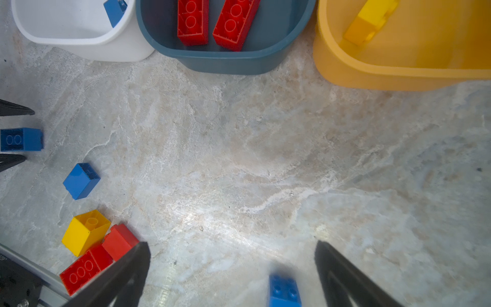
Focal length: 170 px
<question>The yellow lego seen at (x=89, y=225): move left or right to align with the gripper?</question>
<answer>right</answer>
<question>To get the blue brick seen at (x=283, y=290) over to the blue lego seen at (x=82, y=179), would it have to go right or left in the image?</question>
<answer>left</answer>
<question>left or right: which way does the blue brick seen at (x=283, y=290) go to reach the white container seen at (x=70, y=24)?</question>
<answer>left</answer>
